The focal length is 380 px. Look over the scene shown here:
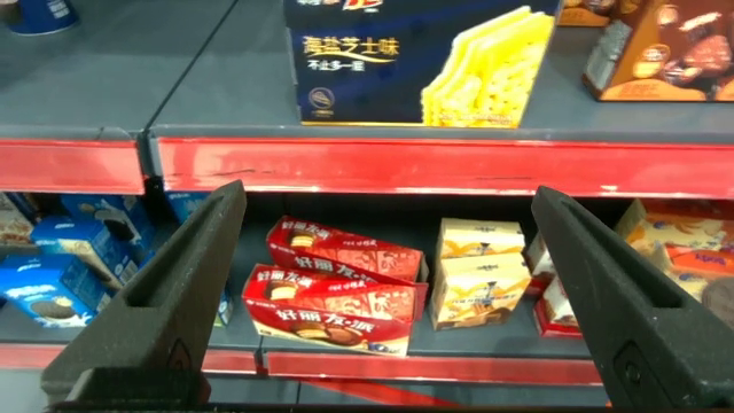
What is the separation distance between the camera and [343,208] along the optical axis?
74.2 centimetres

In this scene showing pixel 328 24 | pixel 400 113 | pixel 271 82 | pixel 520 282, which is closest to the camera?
pixel 328 24

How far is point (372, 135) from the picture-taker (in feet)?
0.890

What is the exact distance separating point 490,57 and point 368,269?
367 mm

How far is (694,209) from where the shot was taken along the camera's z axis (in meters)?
0.544

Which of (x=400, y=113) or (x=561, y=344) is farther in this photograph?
(x=561, y=344)

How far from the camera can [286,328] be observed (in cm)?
56.5

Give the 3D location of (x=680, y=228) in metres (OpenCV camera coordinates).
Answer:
(0.460, 0.034, 0.539)

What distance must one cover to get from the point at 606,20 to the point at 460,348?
46.2 cm

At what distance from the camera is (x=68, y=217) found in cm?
59.2

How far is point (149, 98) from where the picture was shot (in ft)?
1.018

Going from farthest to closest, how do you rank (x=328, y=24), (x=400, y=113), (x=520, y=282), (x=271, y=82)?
(x=520, y=282), (x=271, y=82), (x=400, y=113), (x=328, y=24)

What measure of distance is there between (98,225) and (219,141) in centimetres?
43.9

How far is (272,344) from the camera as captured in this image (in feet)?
1.906

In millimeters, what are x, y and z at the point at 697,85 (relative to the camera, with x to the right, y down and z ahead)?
(253, -92, 282)

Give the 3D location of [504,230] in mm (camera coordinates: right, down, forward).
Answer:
(201, 35, 542)

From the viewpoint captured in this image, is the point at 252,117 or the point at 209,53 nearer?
the point at 252,117

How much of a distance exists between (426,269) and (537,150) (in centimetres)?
32.0

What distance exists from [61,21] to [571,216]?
52.6cm

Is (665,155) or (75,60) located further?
(75,60)

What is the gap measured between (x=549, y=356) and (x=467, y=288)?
179 millimetres

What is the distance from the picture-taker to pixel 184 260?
0.088 metres

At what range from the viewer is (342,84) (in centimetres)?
25.2
